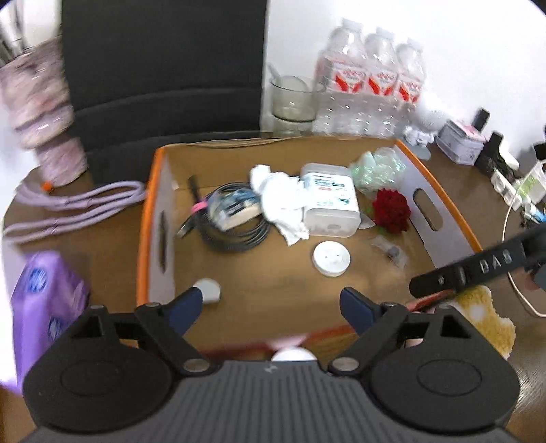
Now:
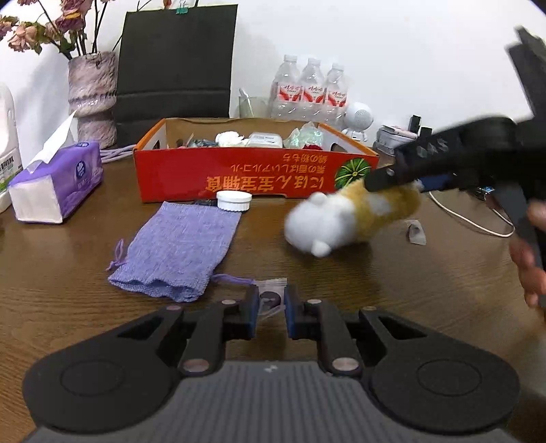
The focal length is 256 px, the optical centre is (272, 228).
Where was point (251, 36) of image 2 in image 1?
out of view
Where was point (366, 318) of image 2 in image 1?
on the gripper
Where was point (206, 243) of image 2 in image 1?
out of view
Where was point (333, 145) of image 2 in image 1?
[417, 191]
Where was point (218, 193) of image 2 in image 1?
hidden
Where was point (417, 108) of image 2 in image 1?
[486, 100]
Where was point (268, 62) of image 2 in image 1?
[314, 25]
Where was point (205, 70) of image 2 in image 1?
[218, 53]
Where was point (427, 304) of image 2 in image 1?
out of view
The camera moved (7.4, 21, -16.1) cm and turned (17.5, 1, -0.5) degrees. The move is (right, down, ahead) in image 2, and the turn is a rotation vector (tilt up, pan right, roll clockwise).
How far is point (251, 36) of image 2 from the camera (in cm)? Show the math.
Match in image 1: out of view, so can't triangulate
Estimated depth ≈ 49.8 cm
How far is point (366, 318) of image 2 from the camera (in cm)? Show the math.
Match in image 1: it moves with the camera, so can't triangulate
Estimated depth ≈ 8.4 cm
